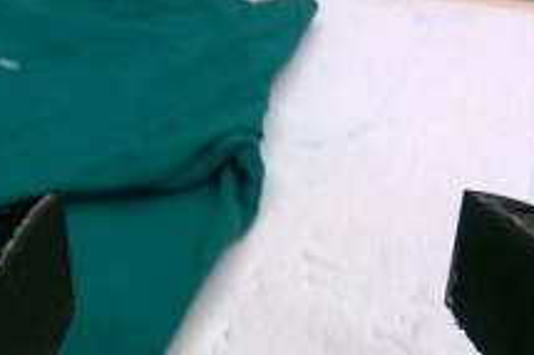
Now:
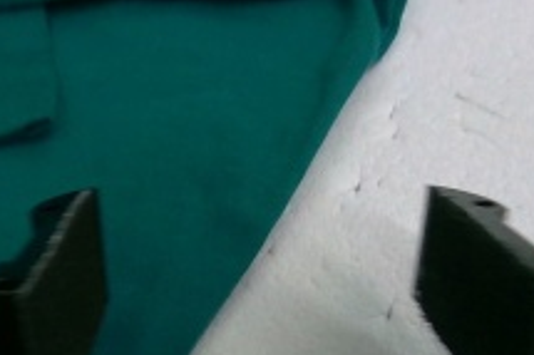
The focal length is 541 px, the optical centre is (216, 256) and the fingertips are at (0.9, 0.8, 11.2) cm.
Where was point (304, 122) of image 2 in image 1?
[180, 287]
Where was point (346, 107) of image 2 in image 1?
[219, 273]
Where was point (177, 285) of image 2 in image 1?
out of view
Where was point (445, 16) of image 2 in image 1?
[297, 195]
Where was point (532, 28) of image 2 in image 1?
[362, 199]
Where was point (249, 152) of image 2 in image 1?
[140, 315]
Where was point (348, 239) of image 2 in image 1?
out of view
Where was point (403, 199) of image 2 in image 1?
[261, 340]
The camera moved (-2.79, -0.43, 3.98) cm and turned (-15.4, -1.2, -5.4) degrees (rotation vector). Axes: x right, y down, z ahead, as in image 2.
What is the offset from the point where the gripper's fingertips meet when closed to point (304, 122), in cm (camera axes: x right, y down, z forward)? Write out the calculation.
Match in image 1: (180, 287)
Lens distortion: small
Without the rotation = (180, 287) rotated by (15.4, 1.2, 5.4) degrees = (195, 137)
Disparity in x = 195 - 304 = -109 px
Pixels from centre = 195 - 216 = -21 px
Depth = (focal length * move right - pixels from centre * move ahead) / disparity = (541 * (-2.79) - (-21) * 3.98) / (-109) = (-1509.39 - (-83.58)) / (-109) = -1425.81 / (-109) = 13.1 cm
Right of the camera = (x - centre x) * depth / focal length = (304 - 216) * 13.1 / 541 = 2.1 cm
Down from the camera = (y - centre y) * depth / focal length = (122 - 256) * 13.1 / 541 = -3.2 cm
From the fingertips = (right, down, depth) - fingertips = (2.1, -3.2, 13.1) - (0.9, 0.8, 11.2) = (1.2, -4.0, 1.9) cm
Would the fingertips close on that exact spot? no
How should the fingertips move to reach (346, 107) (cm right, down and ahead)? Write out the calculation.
Match in image 1: (219, 273)
Lens distortion: small
Without the rotation = (219, 273) rotated by (15.4, 1.2, 5.4) degrees = (236, 126)
Disparity in x = 236 - 346 = -110 px
Pixels from centre = 236 - 216 = 20 px
Depth = (focal length * move right - pixels from centre * move ahead) / disparity = (541 * (-2.79) - 20 * 3.98) / (-110) = (-1509.39 - 79.6) / (-110) = -1588.99 / (-110) = 14.4 cm
Right of the camera = (x - centre x) * depth / focal length = (346 - 216) * 14.4 / 541 = 3.5 cm
Down from the camera = (y - centre y) * depth / focal length = (107 - 256) * 14.4 / 541 = -4.0 cm
From the fingertips = (right, down, depth) - fingertips = (3.5, -4.0, 14.4) - (0.9, 0.8, 11.2) = (2.6, -4.8, 3.2) cm
Would the fingertips close on that exact spot? no
